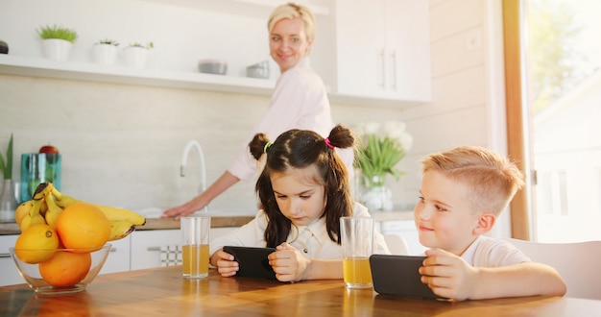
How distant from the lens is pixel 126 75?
275 centimetres

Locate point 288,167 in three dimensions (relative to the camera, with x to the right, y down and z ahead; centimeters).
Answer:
(-3, 2, 157)

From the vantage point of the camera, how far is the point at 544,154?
9.86 ft

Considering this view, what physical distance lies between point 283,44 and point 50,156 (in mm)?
1150

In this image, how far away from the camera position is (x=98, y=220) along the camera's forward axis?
108 centimetres

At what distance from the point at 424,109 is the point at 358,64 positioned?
22.2 inches

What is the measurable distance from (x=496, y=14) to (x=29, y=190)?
8.12 ft

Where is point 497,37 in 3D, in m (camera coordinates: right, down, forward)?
(1.05, -0.64, 3.17)

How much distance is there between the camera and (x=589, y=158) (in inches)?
110

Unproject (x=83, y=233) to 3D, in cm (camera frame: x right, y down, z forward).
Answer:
(-38, 13, 105)

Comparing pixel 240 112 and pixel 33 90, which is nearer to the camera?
pixel 33 90

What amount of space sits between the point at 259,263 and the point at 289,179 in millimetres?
352

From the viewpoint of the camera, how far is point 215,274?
4.43 ft

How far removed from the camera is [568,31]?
286cm

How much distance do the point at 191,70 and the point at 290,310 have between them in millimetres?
2451

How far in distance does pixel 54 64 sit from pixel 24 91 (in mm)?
271

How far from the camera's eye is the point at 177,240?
7.87ft

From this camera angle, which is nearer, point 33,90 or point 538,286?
point 538,286

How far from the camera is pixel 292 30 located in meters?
2.50

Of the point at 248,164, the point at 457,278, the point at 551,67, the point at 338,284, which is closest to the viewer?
the point at 457,278

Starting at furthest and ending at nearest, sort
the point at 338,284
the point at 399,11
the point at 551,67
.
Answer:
the point at 399,11, the point at 551,67, the point at 338,284

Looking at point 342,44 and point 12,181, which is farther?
point 342,44

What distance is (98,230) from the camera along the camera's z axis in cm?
107
